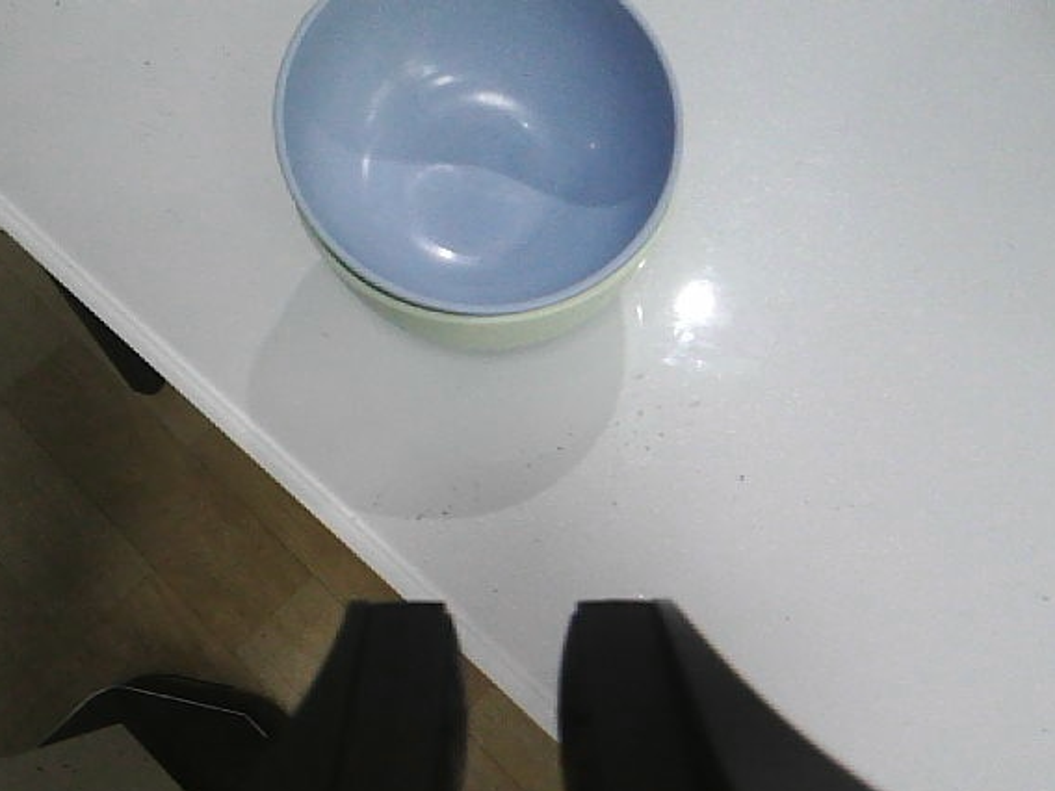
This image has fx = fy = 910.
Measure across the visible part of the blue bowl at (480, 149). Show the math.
True size ≈ 13.1 cm
Edges: (279, 157), (677, 157)
Apparent size = 677 - 279 = 398 px
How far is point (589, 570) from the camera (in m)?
0.317
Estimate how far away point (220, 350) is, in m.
0.358
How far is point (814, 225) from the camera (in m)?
0.374
